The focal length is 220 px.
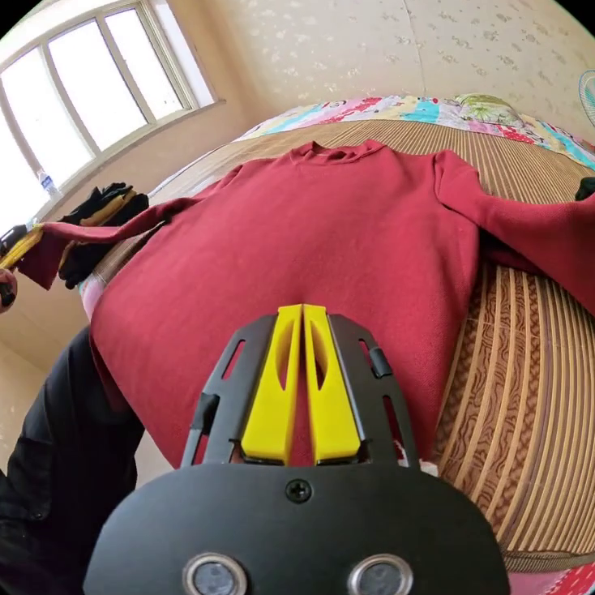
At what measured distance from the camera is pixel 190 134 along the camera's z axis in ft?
5.166

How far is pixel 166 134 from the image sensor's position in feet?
4.687

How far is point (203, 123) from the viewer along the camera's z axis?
161.9 centimetres

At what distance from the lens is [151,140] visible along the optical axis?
4.480 feet

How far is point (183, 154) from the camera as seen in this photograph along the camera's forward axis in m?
1.609

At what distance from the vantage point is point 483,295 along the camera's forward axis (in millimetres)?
208

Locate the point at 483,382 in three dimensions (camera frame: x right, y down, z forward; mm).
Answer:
(175, 75, 158)

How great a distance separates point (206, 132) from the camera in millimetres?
1670

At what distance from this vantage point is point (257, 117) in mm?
1905

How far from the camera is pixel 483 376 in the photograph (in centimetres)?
16.1
